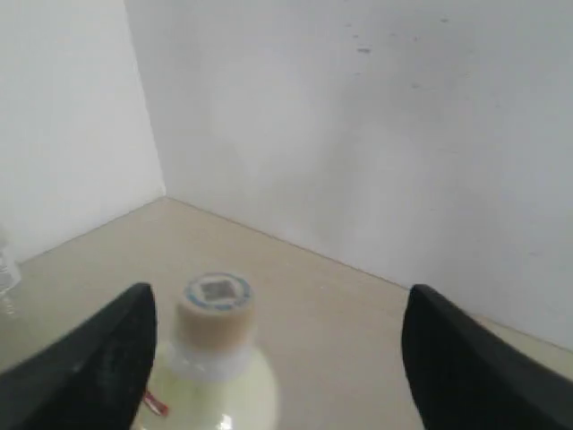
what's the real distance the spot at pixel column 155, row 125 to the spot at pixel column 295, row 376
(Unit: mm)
584 mm
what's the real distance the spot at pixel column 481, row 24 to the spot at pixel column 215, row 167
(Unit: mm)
507 mm
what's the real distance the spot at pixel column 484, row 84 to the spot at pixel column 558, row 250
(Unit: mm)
186 mm
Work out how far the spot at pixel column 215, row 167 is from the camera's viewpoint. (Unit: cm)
80.2 cm
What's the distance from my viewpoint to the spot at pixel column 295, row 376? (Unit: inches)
19.6 in
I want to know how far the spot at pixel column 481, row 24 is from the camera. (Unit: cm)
41.6 cm
